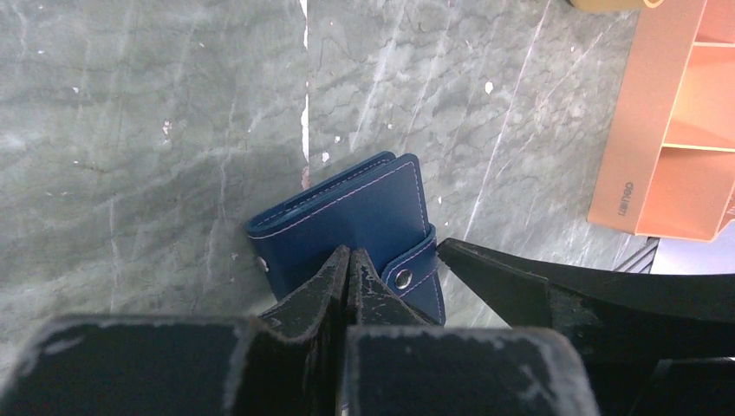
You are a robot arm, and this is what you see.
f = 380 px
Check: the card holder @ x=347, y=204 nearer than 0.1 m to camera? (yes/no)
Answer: No
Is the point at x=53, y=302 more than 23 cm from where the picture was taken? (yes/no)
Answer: No
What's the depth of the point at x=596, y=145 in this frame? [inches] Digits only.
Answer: 13
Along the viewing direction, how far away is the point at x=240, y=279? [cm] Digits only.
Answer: 14
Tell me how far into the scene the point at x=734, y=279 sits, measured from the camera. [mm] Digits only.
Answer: 111
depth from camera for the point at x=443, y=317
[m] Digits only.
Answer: 0.20
